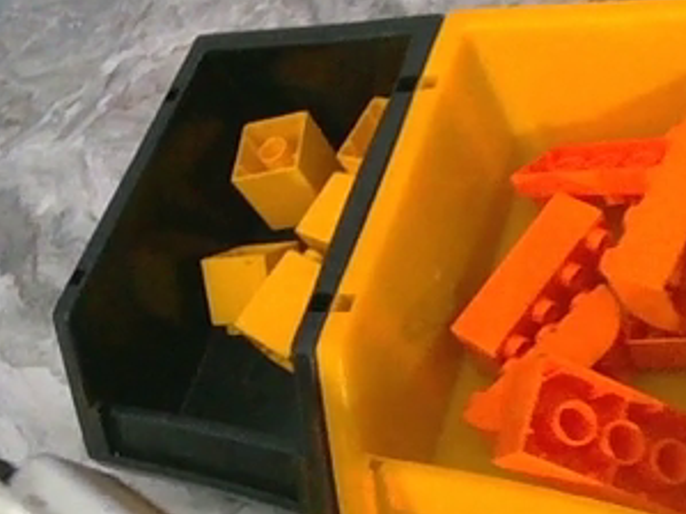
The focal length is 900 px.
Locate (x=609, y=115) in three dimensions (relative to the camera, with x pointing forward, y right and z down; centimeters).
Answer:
(33.1, 9.8, -5.2)

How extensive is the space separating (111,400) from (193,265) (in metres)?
0.070

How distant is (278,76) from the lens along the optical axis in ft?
1.260

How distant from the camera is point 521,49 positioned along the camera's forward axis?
1.043 feet

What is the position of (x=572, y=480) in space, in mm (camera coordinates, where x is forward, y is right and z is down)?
(251, 65, 63)

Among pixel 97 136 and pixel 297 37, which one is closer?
pixel 297 37

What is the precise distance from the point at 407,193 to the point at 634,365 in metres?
0.093

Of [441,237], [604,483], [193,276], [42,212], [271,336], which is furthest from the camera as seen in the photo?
[42,212]

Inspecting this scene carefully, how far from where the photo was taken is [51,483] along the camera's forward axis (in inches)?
7.25

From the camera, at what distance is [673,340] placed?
0.280 meters

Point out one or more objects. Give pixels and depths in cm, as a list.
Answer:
- yellow-orange bin (570, 505): 24.7 cm
- black bin (191, 322): 38.9 cm

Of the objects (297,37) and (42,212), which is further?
(42,212)

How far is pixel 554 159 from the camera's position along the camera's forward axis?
0.352 m

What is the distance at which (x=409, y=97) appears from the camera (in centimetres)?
31.4

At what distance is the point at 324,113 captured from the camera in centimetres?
39.5

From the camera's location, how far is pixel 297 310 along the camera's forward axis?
0.345 m

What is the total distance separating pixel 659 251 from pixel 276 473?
14.5 cm

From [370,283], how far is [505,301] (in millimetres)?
54
